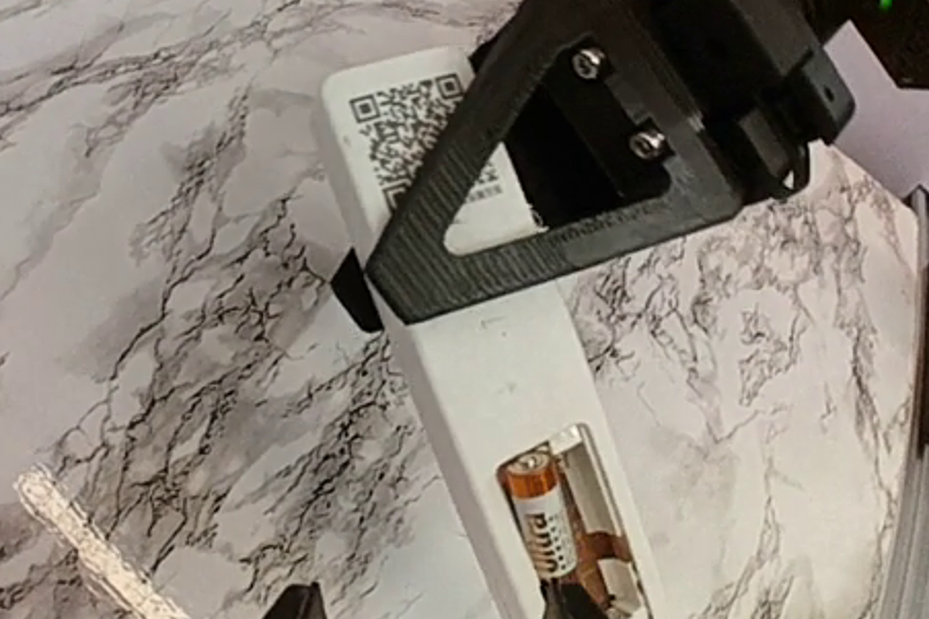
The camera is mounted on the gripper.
gripper too close to the seated battery @ column 535, row 498. which way should it move sideways, left or right?
left

Along the gripper's pointing axis, does a displacement of 10 centimeters leave the fingertips short of the plane level with the QR label @ column 405, row 128? (yes/no)
no

Imagine sliding the seated battery @ column 535, row 498 to where the QR label @ column 405, row 128 is: how far left/right, up/down and forward/back does it go, by the camera's axes? (in centimeters)
left by 2.6, up by 7.5 and forward by 0.8

